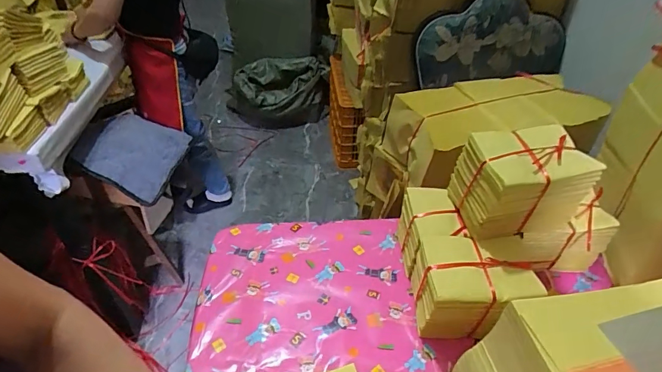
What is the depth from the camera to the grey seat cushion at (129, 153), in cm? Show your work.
Edge pixels: (88, 124), (173, 174)
Actual size parallel to the image plane ≈ 31.2 cm
Apparent size = √((173 − 88)² + (174 − 124)²) = 99 px
Focal length ≈ 400 px
Distance = focal length × actual size ÷ apparent size = 400 × 31.2 ÷ 99 = 126.1 cm
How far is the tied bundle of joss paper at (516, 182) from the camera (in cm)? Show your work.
Edge pixels: (450, 179), (599, 178)
Actual size parallel to the image plane ≈ 24.2 cm
Apparent size = √((599 − 450)² + (179 − 178)²) = 149 px
Distance = focal length × actual size ÷ apparent size = 400 × 24.2 ÷ 149 = 65.0 cm
